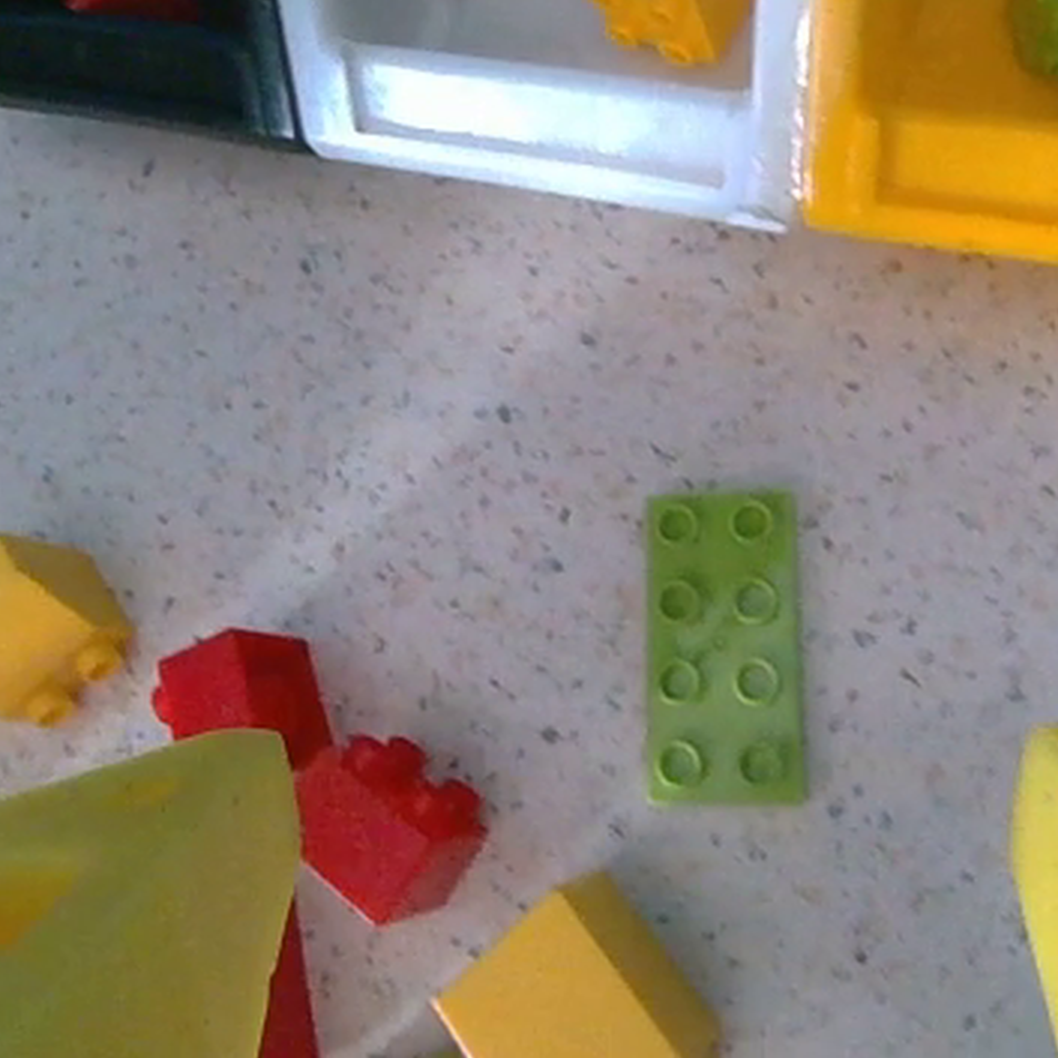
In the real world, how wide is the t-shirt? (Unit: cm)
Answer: I don't see any t-shirt in this image.
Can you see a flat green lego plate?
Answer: Yes.
